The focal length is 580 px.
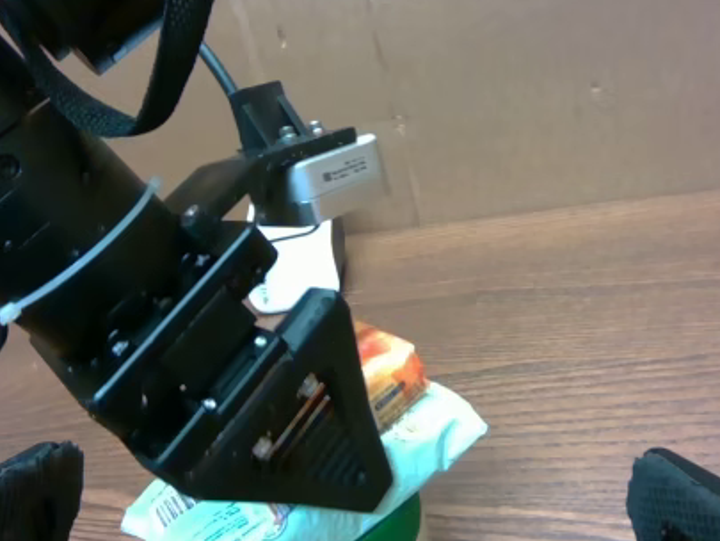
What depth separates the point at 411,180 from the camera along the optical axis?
630 mm

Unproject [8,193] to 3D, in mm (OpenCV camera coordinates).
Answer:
(-87, -19, 140)

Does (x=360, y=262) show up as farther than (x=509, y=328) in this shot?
Yes

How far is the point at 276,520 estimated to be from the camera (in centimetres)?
18.0

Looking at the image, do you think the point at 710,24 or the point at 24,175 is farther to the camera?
the point at 710,24

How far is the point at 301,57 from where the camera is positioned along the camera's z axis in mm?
596

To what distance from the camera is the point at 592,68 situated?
0.525m

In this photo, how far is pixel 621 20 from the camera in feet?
1.639

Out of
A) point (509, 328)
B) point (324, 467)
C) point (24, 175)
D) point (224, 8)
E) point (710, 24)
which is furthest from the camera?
point (224, 8)

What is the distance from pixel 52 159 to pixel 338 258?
0.400 m

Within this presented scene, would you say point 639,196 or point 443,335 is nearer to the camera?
point 443,335

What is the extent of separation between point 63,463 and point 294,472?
8.7cm

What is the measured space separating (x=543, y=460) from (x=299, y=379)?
0.698 ft

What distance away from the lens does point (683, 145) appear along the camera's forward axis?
53.5 centimetres

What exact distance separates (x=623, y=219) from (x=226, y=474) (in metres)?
0.491

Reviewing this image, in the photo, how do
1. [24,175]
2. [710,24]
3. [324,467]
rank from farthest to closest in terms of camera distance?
[710,24] > [324,467] > [24,175]

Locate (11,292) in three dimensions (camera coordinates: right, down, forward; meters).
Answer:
(-0.090, 0.006, 0.148)

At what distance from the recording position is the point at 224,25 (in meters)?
0.601

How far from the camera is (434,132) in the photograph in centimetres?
59.5

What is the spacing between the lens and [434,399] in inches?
8.52

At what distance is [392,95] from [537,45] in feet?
0.483

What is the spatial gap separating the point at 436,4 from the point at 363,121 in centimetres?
13.7

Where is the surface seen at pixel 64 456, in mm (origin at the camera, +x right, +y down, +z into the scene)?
(-47, 30, 92)
